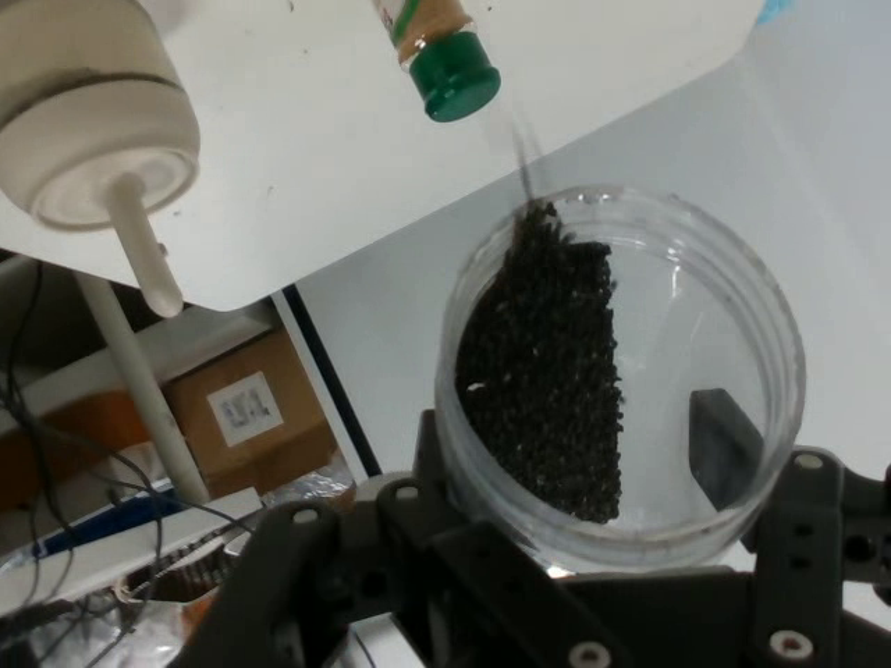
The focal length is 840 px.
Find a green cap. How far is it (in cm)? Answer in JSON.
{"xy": [453, 73], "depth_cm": 35.2}
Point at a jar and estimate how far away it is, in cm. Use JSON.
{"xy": [435, 38], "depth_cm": 35.6}
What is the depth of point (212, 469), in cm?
142.2
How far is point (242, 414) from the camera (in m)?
1.423
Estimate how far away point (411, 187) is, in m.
0.769
